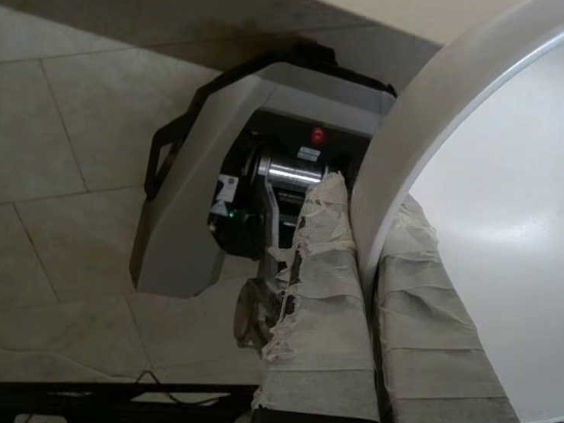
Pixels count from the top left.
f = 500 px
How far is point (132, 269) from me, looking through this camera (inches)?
~44.1 inches.
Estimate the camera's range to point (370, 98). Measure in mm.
~935 millimetres.
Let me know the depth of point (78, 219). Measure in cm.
~130.0 centimetres.
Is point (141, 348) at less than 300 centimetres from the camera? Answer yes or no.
Yes.
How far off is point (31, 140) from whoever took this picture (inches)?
~46.7 inches.
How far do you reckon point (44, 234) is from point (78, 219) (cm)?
~10.2 centimetres.
